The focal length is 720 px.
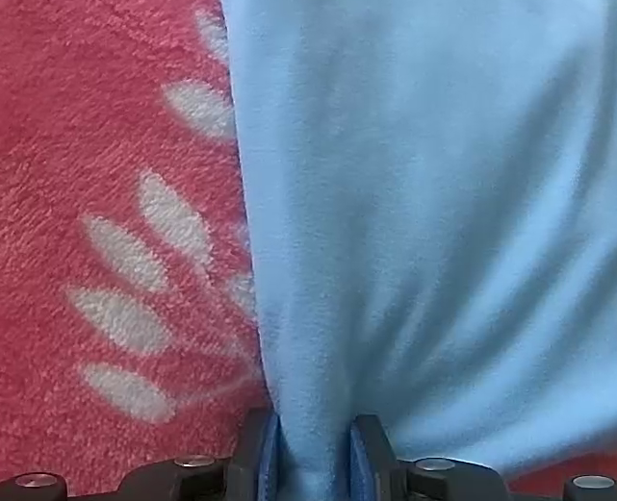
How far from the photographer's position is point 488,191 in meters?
0.204

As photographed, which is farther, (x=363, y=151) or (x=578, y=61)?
(x=578, y=61)

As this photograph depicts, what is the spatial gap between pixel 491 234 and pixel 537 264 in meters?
0.017

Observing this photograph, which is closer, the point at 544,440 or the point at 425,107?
the point at 544,440

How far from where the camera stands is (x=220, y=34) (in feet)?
0.634

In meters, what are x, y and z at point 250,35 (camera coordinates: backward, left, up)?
(-0.186, 0.015, 0.057)

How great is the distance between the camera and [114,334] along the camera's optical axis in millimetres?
143

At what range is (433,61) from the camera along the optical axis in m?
0.216

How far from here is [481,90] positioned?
220 mm

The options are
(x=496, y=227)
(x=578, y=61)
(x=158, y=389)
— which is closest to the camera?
(x=158, y=389)

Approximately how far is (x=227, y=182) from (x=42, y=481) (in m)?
0.094

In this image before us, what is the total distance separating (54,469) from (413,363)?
0.086 meters

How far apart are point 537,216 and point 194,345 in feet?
0.373

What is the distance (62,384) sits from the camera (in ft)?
0.436

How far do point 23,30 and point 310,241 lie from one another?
87mm

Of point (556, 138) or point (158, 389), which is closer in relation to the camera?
point (158, 389)

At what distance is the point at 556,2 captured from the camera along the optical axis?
0.270m

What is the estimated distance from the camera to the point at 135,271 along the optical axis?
15.1cm

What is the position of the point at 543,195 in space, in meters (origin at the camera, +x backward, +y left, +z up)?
(-0.215, -0.072, 0.017)

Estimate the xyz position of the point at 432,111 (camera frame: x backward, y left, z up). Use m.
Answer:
(-0.206, -0.036, 0.041)

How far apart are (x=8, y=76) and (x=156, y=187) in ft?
0.144

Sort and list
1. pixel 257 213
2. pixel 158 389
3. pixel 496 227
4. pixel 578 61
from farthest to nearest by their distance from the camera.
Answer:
1. pixel 578 61
2. pixel 496 227
3. pixel 257 213
4. pixel 158 389

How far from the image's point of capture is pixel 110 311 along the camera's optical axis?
0.144 meters
